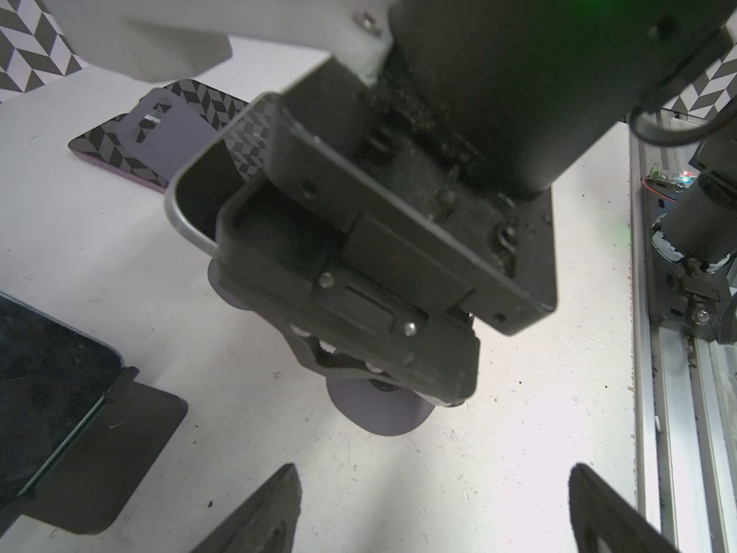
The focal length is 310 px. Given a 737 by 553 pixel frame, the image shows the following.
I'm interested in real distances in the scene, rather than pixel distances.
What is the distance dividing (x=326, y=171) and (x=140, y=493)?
0.222m

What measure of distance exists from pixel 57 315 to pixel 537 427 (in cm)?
34.9

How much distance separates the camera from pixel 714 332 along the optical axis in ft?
0.683

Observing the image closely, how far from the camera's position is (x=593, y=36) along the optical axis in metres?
0.046

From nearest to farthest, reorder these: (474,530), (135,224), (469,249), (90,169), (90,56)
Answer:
(469,249) < (90,56) < (474,530) < (135,224) < (90,169)

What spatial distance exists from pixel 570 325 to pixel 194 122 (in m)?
0.302

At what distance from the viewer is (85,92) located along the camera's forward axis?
453 millimetres

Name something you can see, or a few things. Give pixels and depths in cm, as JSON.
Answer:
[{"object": "dark screen", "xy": [207, 191], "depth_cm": 10.8}]

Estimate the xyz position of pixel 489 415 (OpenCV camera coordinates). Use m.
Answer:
(0.083, 0.090, 0.198)

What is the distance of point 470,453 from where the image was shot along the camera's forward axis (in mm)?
185

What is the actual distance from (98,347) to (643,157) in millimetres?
556

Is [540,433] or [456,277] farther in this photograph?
[540,433]

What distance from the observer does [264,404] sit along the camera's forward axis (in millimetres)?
214

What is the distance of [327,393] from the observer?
21.5 centimetres

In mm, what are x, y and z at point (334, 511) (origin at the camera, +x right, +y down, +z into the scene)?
(-19, 125, 175)

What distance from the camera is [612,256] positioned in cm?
27.3

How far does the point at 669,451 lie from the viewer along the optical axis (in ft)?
0.572

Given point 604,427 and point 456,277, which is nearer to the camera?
point 456,277
